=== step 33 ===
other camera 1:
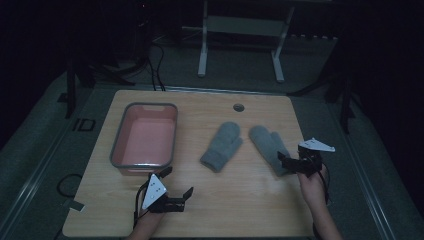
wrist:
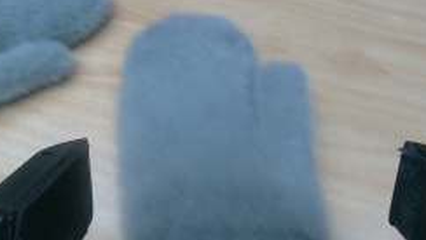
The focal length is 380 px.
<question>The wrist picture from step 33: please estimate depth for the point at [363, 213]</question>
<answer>~0.194 m</answer>
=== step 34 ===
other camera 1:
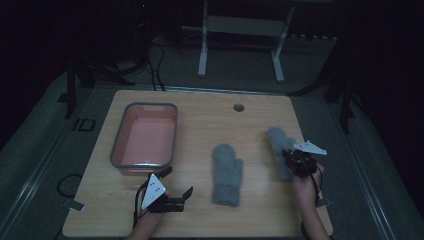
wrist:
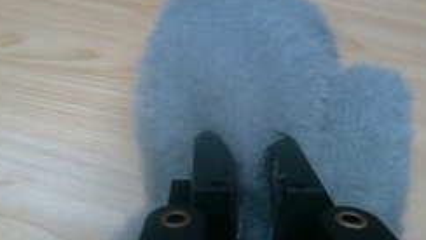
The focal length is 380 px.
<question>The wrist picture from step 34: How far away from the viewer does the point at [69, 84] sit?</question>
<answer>~0.219 m</answer>
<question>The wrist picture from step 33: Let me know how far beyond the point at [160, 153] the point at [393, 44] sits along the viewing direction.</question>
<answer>~0.111 m</answer>
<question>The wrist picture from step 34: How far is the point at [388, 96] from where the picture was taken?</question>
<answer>~0.144 m</answer>
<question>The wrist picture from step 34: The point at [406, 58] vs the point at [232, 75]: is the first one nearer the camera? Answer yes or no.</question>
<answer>No</answer>
